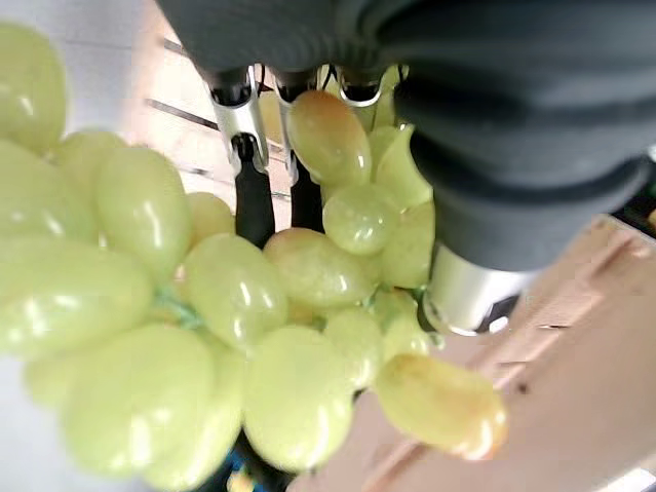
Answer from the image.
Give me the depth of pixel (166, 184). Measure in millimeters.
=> 94 mm.
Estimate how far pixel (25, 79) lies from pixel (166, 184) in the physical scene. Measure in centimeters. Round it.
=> 4 cm.
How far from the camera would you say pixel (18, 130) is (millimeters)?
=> 86 mm.
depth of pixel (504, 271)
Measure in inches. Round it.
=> 3 in.
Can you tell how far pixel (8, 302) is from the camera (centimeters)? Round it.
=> 7 cm.
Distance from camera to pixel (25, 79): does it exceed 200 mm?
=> No.
